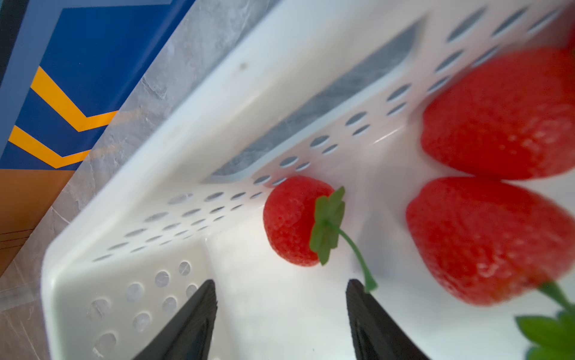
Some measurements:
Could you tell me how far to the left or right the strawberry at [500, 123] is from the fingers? right 6.9cm
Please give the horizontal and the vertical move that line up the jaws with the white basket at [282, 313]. left 0.0cm and down 4.0cm
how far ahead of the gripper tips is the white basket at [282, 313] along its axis 1.5cm
